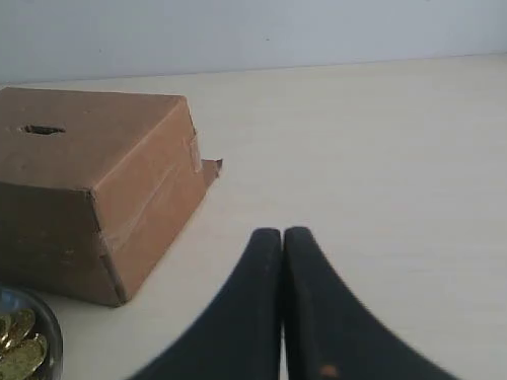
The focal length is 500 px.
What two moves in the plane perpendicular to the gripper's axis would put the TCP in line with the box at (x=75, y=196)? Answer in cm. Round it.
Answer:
left 12 centimetres, down 7 centimetres
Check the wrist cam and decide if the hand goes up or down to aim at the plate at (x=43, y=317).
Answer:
down
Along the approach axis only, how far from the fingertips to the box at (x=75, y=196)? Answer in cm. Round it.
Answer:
18 centimetres
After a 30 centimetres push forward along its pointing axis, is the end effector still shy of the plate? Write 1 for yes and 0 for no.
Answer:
0
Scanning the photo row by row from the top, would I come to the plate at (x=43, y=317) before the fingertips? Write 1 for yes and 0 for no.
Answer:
0
